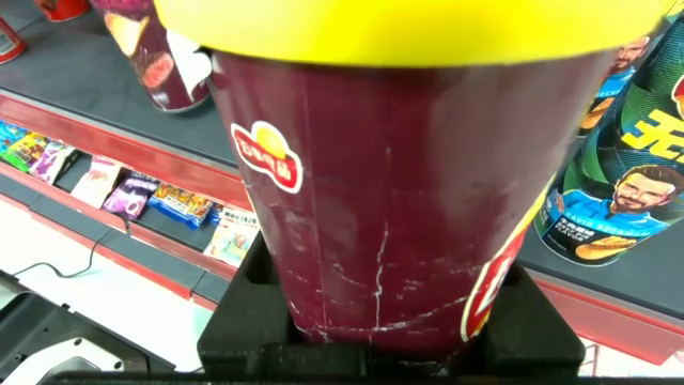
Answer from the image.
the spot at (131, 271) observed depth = 4.2 feet
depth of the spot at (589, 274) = 0.8 feet
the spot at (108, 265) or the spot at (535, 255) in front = the spot at (535, 255)
